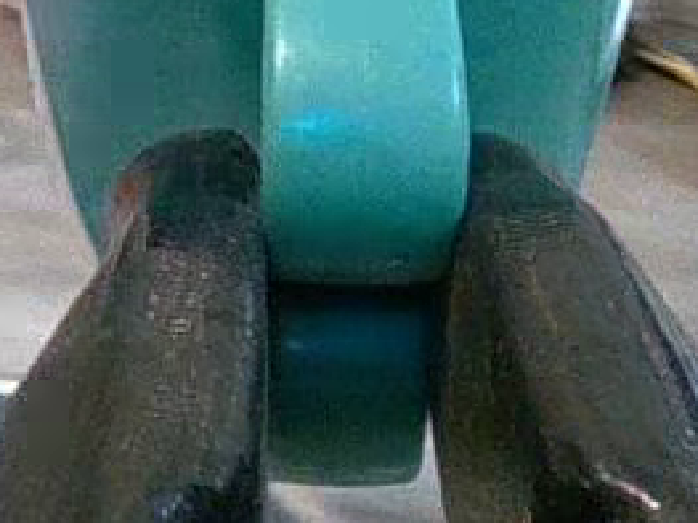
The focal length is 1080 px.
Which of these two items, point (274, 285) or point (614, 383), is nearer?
point (614, 383)

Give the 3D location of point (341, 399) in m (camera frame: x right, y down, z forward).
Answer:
(-0.001, 0.011, 0.091)

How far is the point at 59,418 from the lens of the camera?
0.208ft

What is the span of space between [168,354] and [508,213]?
0.03 metres

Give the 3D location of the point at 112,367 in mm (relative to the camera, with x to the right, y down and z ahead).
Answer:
(-14, 6, 65)

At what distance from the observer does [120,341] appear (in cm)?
6.7

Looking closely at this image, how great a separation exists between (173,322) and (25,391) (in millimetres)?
10

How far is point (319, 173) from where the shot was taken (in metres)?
0.08

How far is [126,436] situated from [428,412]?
0.122 ft

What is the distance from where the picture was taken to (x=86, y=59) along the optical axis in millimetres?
118

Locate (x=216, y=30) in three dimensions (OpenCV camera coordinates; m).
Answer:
(-0.013, -0.023, 0.104)

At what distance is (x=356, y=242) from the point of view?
82 millimetres

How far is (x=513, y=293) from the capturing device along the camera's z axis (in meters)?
0.07

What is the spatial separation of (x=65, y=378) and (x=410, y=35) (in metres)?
0.04

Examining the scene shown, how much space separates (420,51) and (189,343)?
0.100 ft

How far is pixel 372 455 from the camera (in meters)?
0.10

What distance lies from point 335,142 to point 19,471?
32 mm

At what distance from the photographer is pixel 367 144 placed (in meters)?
0.08

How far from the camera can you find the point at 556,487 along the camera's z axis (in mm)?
64
